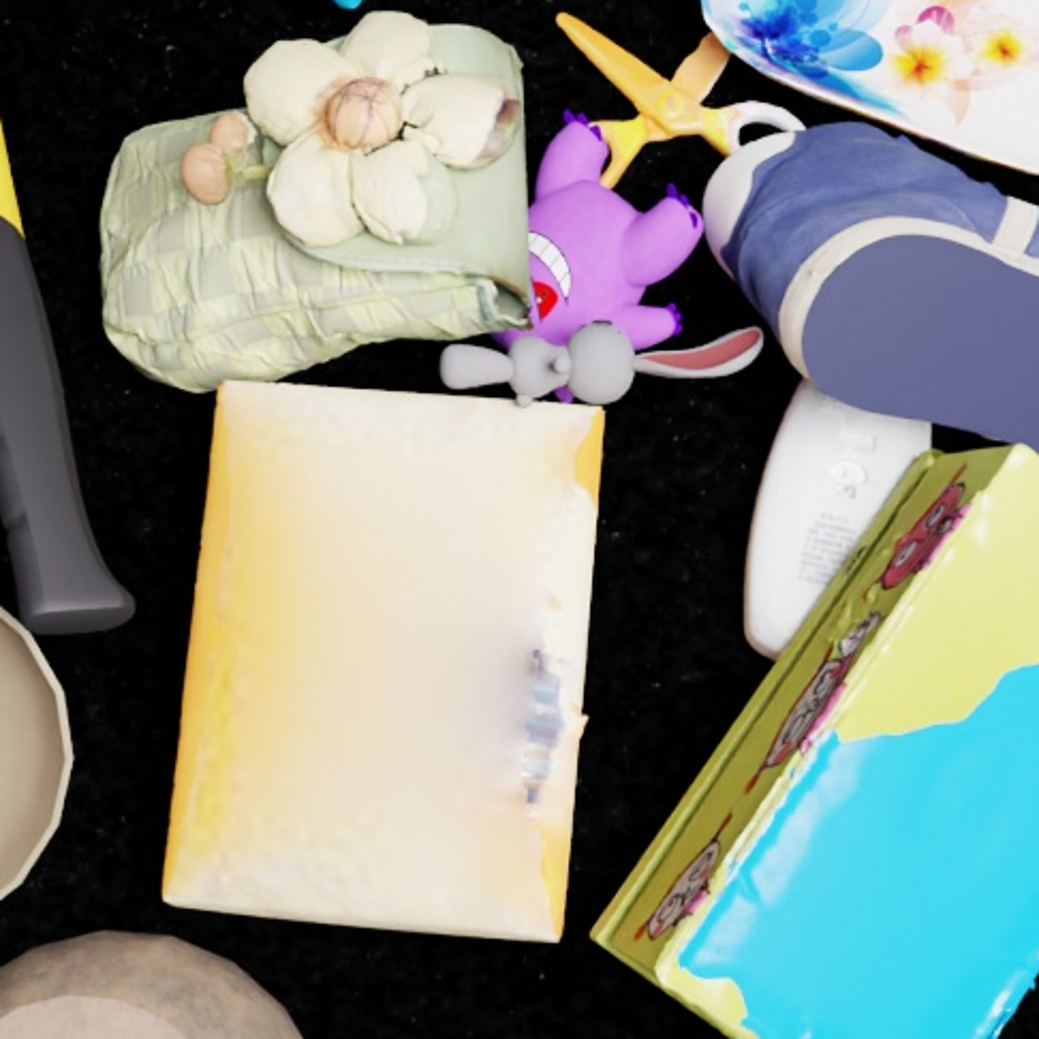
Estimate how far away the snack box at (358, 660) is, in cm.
72.1
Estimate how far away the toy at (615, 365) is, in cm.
69.8
